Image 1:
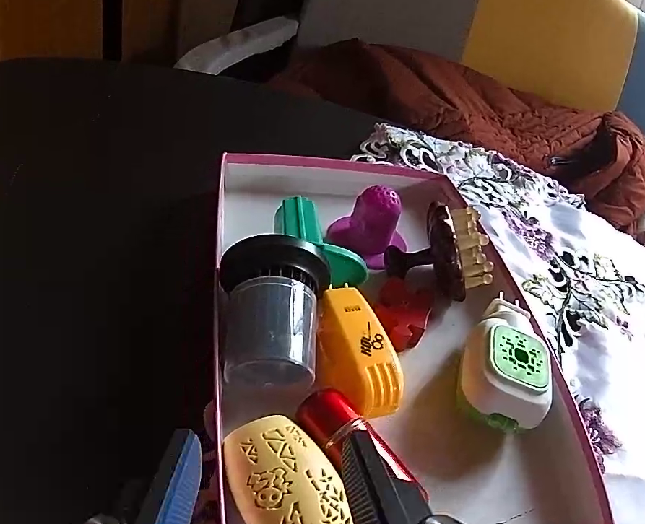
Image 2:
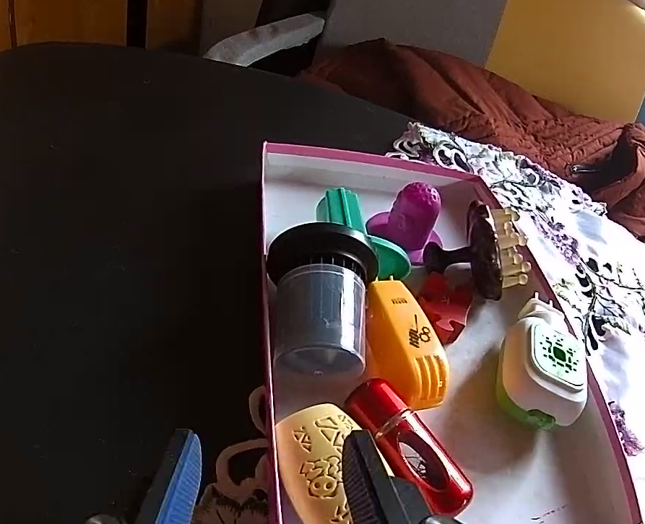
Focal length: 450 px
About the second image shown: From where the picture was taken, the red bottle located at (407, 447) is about 17.3 centimetres away.
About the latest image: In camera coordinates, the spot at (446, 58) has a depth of 80.5 centimetres.
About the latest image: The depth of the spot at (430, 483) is 16.3 centimetres.
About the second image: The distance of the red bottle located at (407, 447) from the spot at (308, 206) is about 19.6 centimetres.
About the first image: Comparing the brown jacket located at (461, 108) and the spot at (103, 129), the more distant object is the brown jacket located at (461, 108).
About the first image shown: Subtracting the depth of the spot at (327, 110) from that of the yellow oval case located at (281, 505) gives -36.2 centimetres.
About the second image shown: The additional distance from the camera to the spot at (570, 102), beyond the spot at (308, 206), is 52.4 centimetres.
